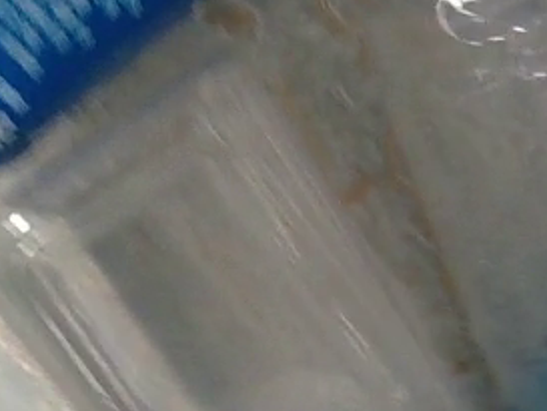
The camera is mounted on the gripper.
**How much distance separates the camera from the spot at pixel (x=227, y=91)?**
17.1 centimetres

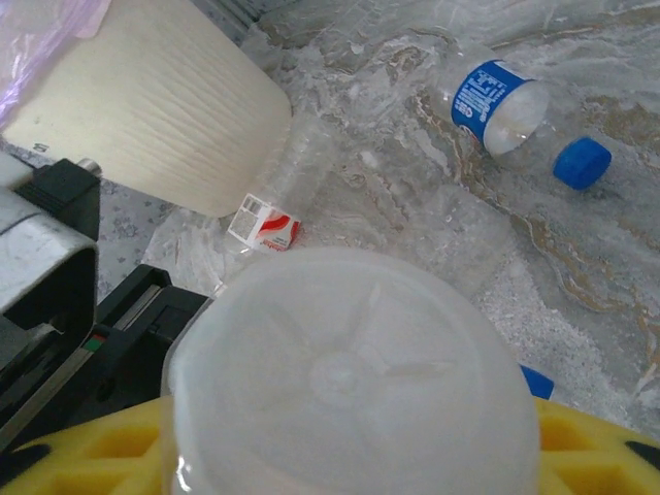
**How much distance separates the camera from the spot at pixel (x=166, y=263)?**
65.4 centimetres

